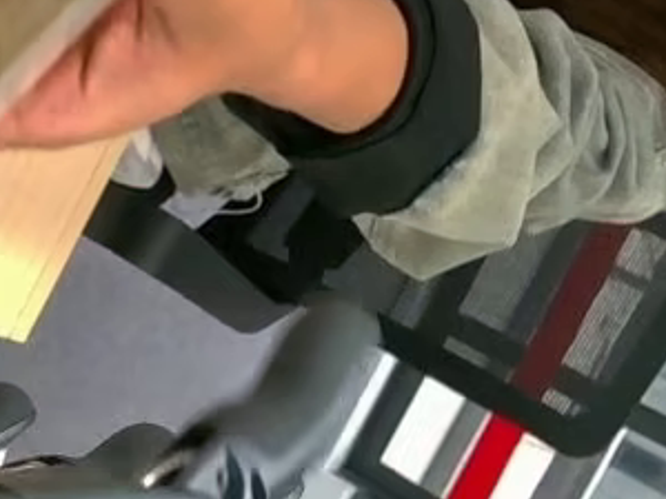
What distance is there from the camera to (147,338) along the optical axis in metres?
2.48

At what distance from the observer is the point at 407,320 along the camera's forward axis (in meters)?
1.17

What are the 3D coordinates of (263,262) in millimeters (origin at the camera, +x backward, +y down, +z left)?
(-1170, 16, 88)

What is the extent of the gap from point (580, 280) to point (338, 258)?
0.27 meters

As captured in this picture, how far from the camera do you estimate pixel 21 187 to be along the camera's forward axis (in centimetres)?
55.2

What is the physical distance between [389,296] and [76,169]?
0.64m

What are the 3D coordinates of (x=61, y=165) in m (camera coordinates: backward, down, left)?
(-0.576, -0.053, 0.169)

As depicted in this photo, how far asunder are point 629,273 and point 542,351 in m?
0.13

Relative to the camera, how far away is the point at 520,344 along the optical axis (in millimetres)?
1149

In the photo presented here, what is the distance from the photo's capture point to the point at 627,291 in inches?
44.96

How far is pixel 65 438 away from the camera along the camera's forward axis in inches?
92.30

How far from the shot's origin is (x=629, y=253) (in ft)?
3.77

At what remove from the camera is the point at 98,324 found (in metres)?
2.25

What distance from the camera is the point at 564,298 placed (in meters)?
1.15

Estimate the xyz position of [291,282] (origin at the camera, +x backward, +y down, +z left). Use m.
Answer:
(-1.156, 0.039, 0.053)
